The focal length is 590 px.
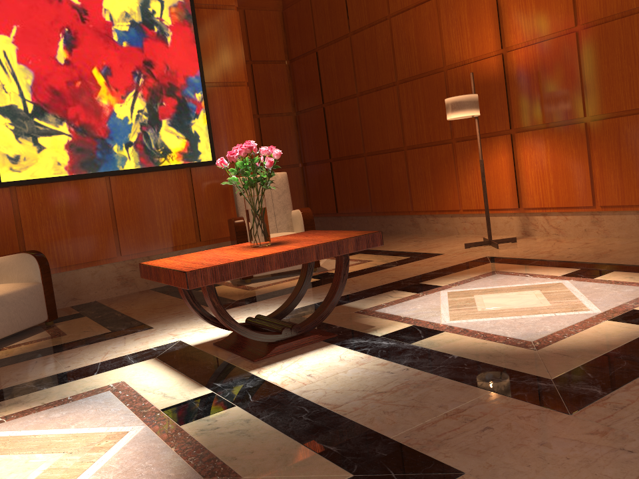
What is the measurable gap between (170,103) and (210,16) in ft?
3.47

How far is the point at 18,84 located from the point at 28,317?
204 cm

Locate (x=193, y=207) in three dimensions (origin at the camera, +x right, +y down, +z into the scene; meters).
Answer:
(-1.27, -0.32, 5.94)

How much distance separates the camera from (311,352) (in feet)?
9.98

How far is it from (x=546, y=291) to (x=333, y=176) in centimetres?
520

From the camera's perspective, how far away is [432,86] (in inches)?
261

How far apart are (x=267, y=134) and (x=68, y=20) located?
396 cm

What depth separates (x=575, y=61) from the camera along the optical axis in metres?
5.19

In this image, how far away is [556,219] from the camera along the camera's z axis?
570 cm

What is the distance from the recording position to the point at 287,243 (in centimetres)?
328

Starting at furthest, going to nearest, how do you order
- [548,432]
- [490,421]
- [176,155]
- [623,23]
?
[176,155]
[623,23]
[490,421]
[548,432]

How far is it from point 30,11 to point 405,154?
4301 millimetres

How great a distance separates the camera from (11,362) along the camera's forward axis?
3.61 m

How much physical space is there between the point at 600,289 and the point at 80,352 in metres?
3.16

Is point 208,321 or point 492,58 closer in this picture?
point 208,321

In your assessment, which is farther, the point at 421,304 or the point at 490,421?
the point at 421,304

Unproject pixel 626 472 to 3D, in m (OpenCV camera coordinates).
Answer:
(0.82, 0.62, 1.62)

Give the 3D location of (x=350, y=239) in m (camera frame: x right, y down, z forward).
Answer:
(0.17, 0.00, 3.19)

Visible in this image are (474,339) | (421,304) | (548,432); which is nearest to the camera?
(548,432)

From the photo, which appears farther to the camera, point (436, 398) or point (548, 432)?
point (436, 398)

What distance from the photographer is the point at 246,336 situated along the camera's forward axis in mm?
3020

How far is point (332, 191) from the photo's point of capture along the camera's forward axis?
8633mm

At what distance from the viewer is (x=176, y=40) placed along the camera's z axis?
5709 millimetres
